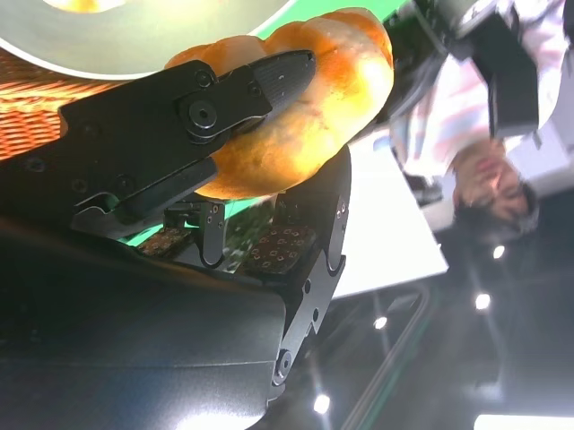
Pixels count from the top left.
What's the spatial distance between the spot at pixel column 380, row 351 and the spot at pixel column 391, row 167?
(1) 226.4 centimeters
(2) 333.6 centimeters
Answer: (1) 226.4 centimeters
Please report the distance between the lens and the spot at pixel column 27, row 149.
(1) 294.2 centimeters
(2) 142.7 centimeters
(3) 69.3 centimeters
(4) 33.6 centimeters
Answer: (4) 33.6 centimeters
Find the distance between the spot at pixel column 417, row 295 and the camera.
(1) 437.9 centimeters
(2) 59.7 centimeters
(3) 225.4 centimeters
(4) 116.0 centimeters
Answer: (1) 437.9 centimeters
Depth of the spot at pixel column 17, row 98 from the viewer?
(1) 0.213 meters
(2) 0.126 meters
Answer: (1) 0.213 meters
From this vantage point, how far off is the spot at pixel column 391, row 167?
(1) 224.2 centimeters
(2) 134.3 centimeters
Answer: (1) 224.2 centimeters
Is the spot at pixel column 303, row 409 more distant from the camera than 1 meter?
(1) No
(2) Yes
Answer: (2) Yes
